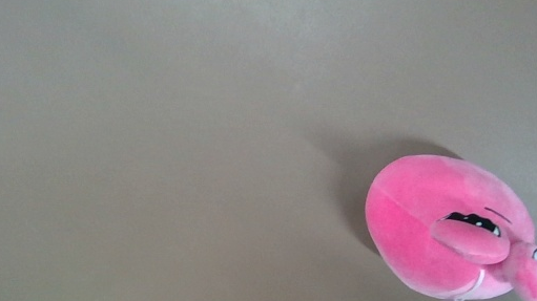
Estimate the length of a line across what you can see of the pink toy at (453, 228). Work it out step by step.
True size ≈ 17.1 cm
Opposite edges: (367, 219), (534, 238)
Apparent size = √((534 - 367)² + (238 - 219)²) = 168 px
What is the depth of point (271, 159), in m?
0.535
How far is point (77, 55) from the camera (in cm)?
54.0
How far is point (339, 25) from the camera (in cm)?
48.2
